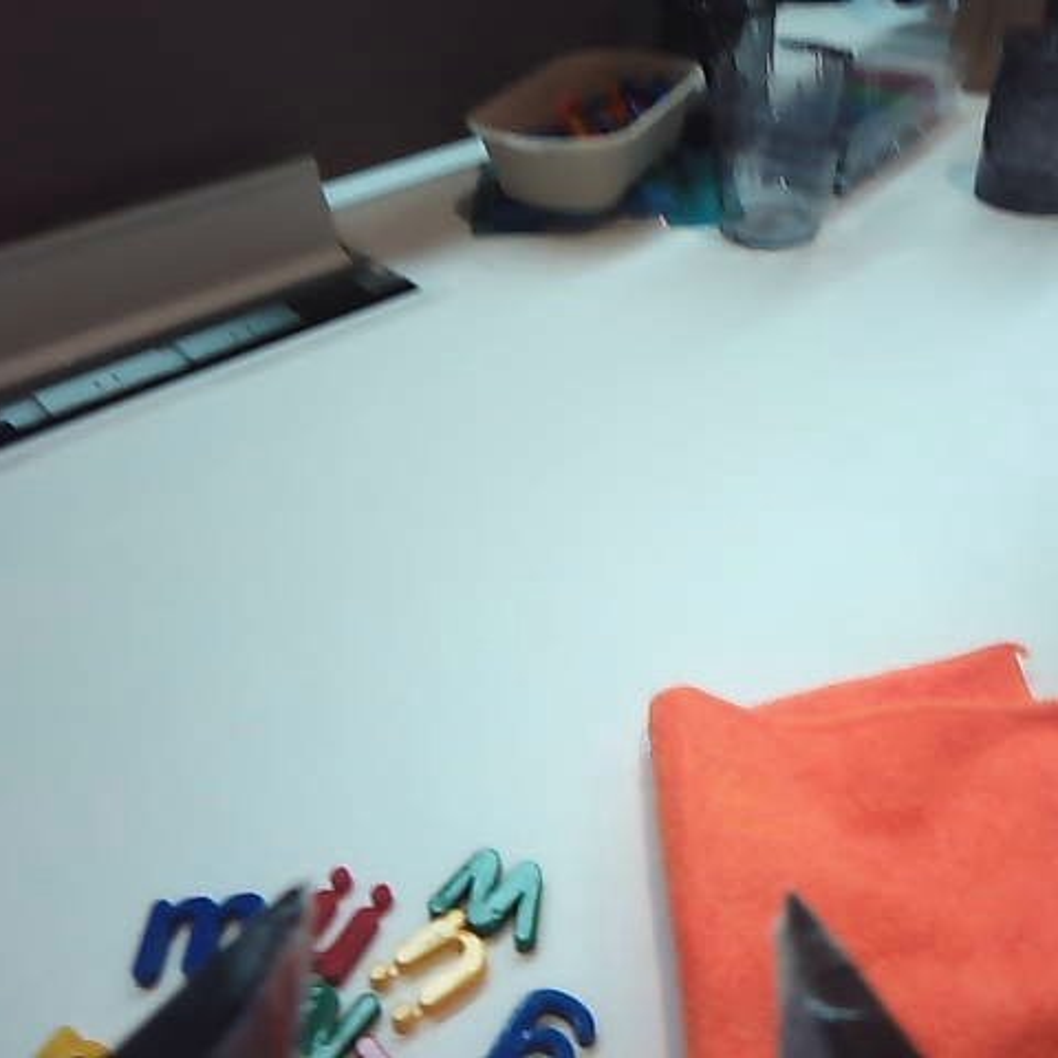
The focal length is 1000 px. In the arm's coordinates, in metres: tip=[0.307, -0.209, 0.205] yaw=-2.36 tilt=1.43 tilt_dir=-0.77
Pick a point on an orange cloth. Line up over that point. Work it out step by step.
Orange cloth: at (981, 836)
Spot straight below the gripper: below the image
Gap right in the image ~ 0.091 m
Gap up in the image ~ 0.123 m
Image right, in the arm's axes = (cos(yaw), sin(yaw)) = (cos(-2.36), sin(-2.36)) = (-0.710, -0.704)
Image up, in the arm's axes = (-sin(yaw), cos(yaw)) = (0.704, -0.710)
Move = gap right * image right + gap up * image up = 0.091 * (-0.710, -0.704) + 0.123 * (0.704, -0.710) = (0.022, -0.151) m
Goal = tip + move = (0.307, -0.209) + (0.022, -0.151) = (0.329, -0.360) m
Distance to move = sqrt(0.022**2 + (-0.151)**2) = 0.153 m
Lined up before the move (within 0.02 m)? 0.153 >= 0.02, so no
